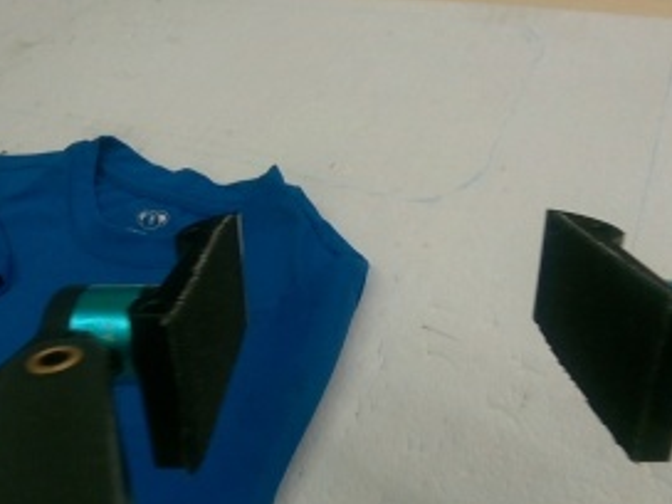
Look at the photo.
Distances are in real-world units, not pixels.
Please determine how far apart point (176, 310) and point (643, 258) are. Answer: Estimated: 20.1 cm.
How far into the scene is point (176, 310), counting from the camera? Answer: The camera is 7.5 cm from point (176, 310).
Tell me: point (305, 441) or point (238, 90), which is nearer the camera? Answer: The closer one is point (305, 441).
depth of point (25, 376) Answer: The camera is 6.5 cm from point (25, 376).
